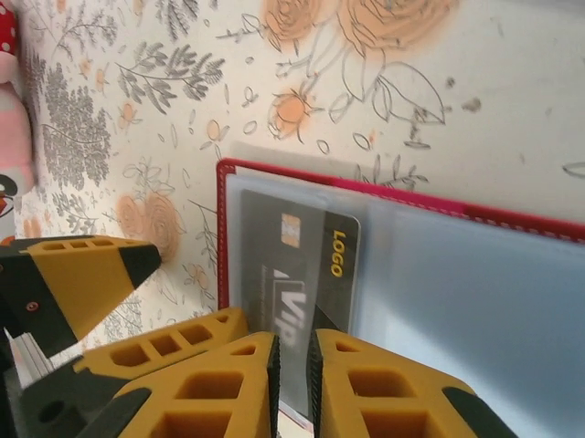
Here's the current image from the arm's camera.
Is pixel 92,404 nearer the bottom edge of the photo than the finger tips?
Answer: yes
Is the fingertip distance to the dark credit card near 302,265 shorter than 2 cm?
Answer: no
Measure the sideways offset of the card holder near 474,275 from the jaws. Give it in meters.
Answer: right: 0.048 m
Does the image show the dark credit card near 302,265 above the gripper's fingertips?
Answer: yes
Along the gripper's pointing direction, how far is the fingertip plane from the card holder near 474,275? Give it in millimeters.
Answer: 11 mm
